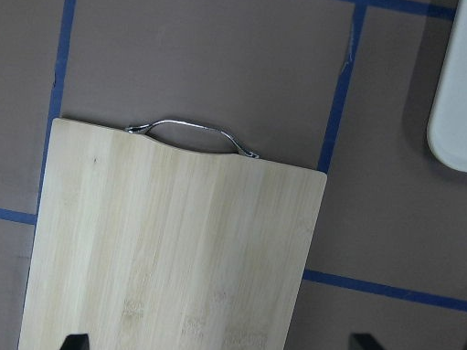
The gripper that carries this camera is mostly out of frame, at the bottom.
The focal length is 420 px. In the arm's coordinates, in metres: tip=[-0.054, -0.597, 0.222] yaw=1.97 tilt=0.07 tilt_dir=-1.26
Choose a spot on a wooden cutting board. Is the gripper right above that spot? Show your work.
Wooden cutting board: at (171, 273)
Going straight down, the gripper lands at: (214, 232)
Offset right in the image ≈ -0.039 m
Offset up in the image ≈ -0.037 m
Image right, in the arm's axes = (cos(yaw), sin(yaw)) = (cos(1.97), sin(1.97)) = (-0.389, 0.921)
Image up, in the arm's axes = (-sin(yaw), cos(yaw)) = (-0.921, -0.389)
Move = offset right · image right + offset up · image up = -0.039 · (-0.389, 0.921) + (-0.037) · (-0.921, -0.389) = (0.049, -0.022) m
New position = tip + move = (-0.054, -0.597) + (0.049, -0.022) = (-0.005, -0.619) m
Distance to move = √(0.049² + (-0.022)²) = 0.054 m
Lined up (within 0.02 m)? 0.054 ≥ 0.02, so no
